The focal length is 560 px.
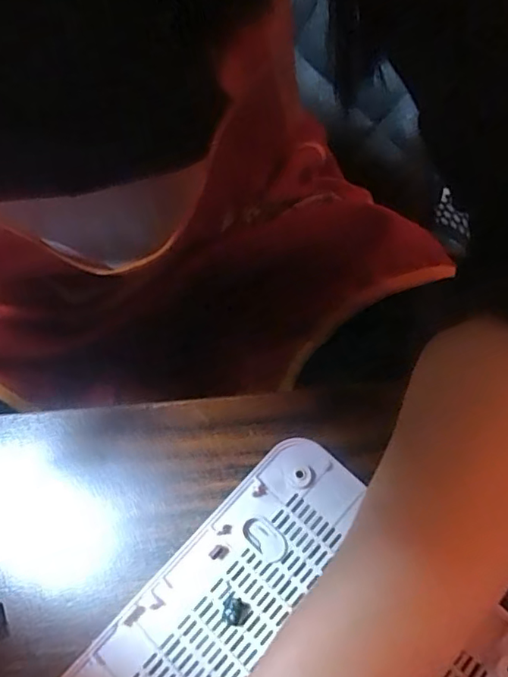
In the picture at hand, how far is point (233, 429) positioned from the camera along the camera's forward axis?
0.740ft

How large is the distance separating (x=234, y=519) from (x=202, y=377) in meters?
0.207

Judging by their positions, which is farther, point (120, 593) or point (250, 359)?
point (250, 359)

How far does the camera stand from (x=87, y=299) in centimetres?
41.4

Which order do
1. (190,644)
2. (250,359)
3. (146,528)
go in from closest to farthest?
1. (190,644)
2. (146,528)
3. (250,359)

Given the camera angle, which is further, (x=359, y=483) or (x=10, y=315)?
(x=10, y=315)

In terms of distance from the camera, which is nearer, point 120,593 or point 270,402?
point 120,593

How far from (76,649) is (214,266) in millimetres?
263

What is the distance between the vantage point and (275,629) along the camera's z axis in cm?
19.0

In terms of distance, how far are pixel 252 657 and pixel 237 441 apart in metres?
0.076

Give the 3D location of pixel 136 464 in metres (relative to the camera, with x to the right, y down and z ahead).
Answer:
(-0.047, 0.050, 0.222)

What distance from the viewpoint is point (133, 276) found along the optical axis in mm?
413

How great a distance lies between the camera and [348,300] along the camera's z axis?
35.7cm

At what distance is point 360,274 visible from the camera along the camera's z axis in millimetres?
359

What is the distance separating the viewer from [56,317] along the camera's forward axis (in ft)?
1.354

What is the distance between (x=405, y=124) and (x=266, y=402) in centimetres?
42.9

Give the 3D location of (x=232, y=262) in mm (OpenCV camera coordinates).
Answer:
(-15, -54, 397)

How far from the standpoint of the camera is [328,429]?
0.219 m

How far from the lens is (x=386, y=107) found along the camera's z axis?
1.842 feet

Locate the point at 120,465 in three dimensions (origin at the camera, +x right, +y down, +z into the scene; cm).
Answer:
(-5.3, 5.1, 22.2)

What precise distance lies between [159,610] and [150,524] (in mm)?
31

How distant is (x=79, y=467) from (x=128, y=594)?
5.2 cm

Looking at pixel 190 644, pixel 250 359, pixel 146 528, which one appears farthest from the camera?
pixel 250 359
